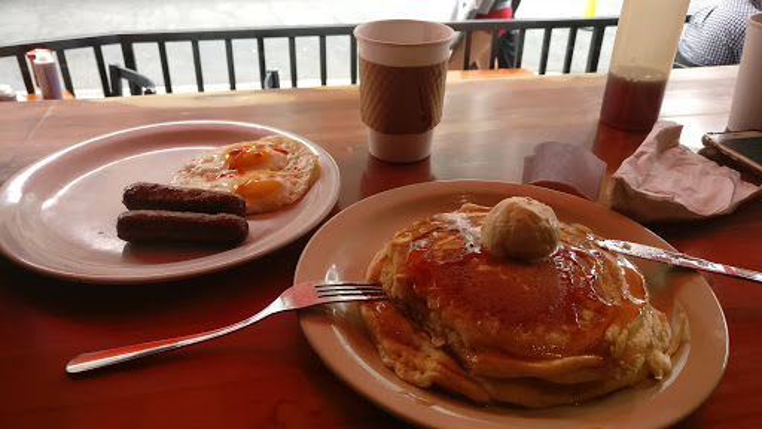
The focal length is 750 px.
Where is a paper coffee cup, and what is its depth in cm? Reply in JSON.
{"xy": [402, 85], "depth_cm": 59.6}
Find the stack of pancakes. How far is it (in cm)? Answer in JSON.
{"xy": [512, 318], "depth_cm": 39.8}
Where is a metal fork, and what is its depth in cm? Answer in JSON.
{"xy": [277, 306], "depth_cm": 42.6}
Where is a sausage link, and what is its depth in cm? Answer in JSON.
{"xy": [180, 227], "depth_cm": 48.4}
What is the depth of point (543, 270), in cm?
42.3
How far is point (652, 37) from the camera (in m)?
0.685
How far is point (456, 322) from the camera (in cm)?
40.5
